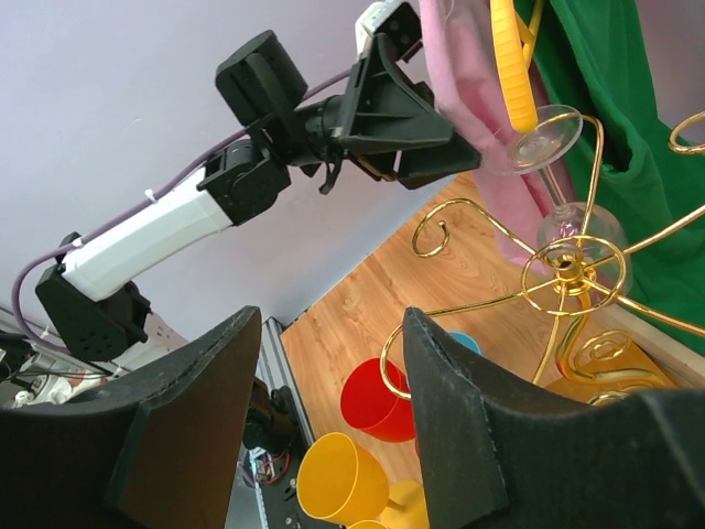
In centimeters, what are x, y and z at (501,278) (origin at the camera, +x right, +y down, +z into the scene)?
(23.9, 2.6, 67.2)

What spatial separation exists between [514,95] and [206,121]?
617 millimetres

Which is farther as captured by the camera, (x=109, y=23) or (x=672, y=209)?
(x=109, y=23)

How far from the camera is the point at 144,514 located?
70mm

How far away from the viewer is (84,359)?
47.9 cm

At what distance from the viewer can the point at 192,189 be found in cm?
42.0

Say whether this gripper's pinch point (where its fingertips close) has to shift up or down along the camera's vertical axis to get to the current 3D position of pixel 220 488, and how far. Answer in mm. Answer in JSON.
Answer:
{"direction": "down", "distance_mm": 36}

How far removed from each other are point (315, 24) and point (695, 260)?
0.646m

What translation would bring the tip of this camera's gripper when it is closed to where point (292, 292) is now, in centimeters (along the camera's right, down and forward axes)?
(-12.3, 5.1, 82.6)

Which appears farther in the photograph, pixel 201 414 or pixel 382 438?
pixel 382 438

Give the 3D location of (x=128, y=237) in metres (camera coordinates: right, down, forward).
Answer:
(-0.225, -0.025, 0.434)

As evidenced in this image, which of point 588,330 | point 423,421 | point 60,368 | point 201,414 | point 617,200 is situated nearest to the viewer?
point 201,414

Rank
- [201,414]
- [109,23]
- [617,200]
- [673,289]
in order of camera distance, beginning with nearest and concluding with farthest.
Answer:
[201,414] → [617,200] → [673,289] → [109,23]

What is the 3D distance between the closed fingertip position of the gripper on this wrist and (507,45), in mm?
190

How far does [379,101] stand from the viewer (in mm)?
342

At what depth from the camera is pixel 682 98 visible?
0.585 m

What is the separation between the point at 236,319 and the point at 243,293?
2.709 ft

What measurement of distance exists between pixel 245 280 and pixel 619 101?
723mm

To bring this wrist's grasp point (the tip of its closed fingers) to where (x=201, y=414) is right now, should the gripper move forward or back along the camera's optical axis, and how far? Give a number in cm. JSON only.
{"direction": "back", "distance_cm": 5.9}

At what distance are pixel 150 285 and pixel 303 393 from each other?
0.375 m

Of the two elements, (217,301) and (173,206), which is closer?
(173,206)

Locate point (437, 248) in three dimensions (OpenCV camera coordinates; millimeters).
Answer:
(163, -24, 791)

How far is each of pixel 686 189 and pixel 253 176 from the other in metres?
0.490

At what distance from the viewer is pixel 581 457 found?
43 mm

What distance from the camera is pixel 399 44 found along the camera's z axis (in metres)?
0.390

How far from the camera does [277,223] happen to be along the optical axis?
87.7 centimetres

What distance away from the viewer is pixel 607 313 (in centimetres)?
50.3
